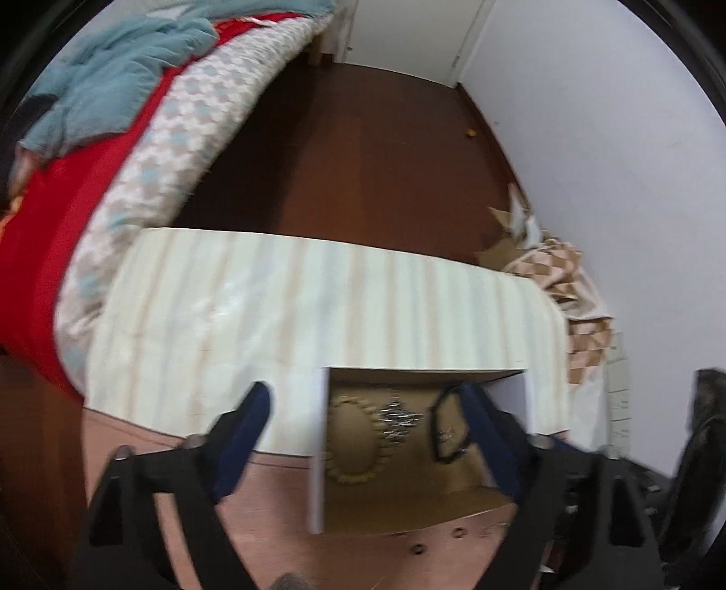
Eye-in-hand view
| the surface at [526, 213] observed depth | 75.5 centimetres |
| the cardboard box located at [317, 435] z distance from camera | 16.5 centimetres |
| the striped tablecloth located at [317, 290]/the surface at [426, 189] farther from lens | the surface at [426, 189] |
| range delta the surface at [398, 202] minus the surface at [273, 228] | 14.9 centimetres |
| the surface at [323, 307] depth value | 27.3 centimetres |
| distance camera to the surface at [349, 179] | 96.1 centimetres |
